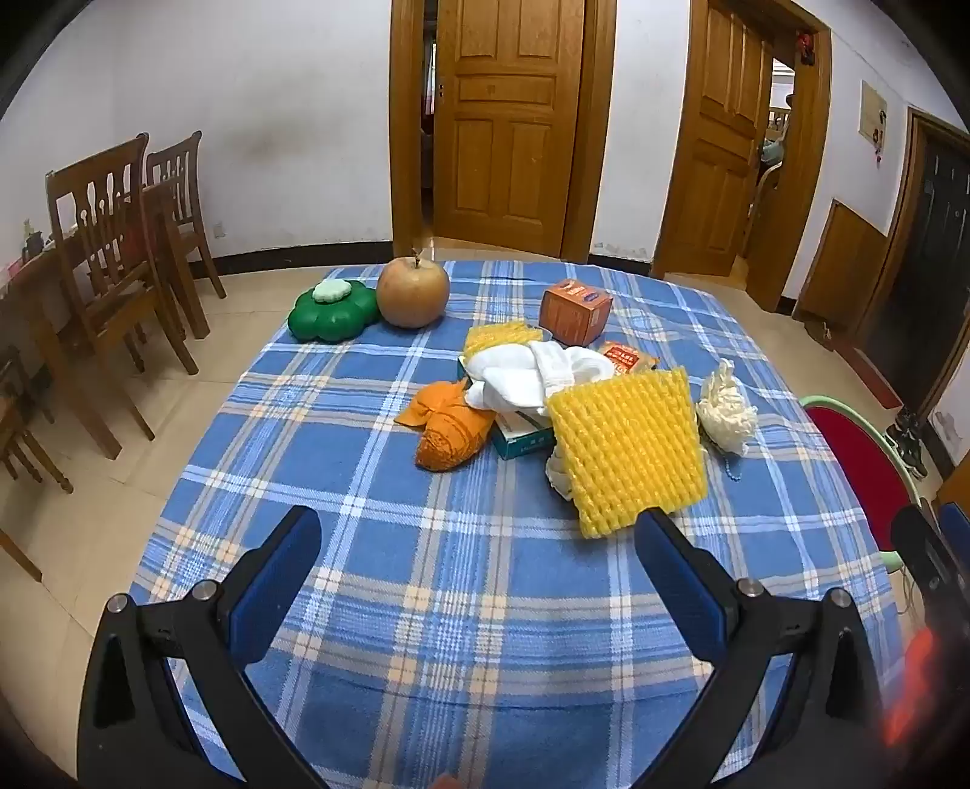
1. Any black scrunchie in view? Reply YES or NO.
NO.
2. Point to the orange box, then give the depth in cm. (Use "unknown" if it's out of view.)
(576, 310), 30.5 cm
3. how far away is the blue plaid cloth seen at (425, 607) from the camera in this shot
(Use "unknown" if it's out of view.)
16.0 cm.
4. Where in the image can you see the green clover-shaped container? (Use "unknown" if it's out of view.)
(330, 310)
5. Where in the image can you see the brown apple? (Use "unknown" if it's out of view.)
(414, 291)
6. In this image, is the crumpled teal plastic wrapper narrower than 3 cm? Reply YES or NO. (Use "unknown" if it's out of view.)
unknown
